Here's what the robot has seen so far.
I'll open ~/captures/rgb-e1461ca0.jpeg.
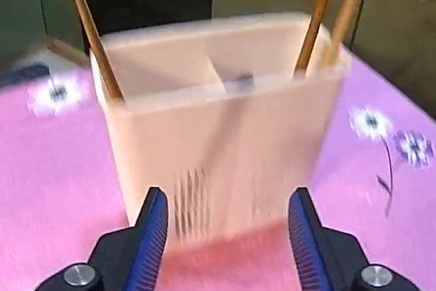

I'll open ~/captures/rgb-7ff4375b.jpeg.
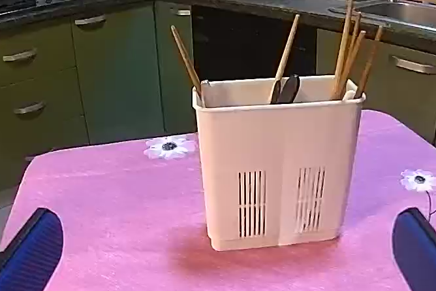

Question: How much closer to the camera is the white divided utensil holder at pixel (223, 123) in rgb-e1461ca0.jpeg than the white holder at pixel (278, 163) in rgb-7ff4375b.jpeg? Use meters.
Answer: 0.127 m

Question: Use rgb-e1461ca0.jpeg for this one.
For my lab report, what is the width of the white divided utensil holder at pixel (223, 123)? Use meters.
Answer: 0.133 m

